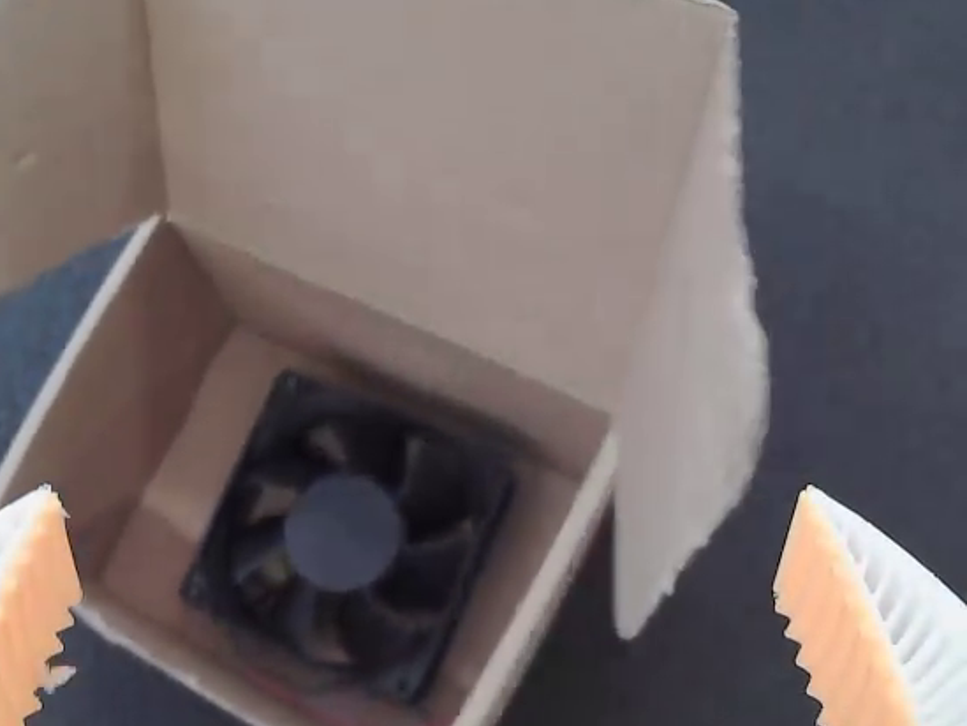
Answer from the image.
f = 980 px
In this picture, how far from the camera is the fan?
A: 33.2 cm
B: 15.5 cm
A
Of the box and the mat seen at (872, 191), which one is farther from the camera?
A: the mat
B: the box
A
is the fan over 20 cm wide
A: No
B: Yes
A
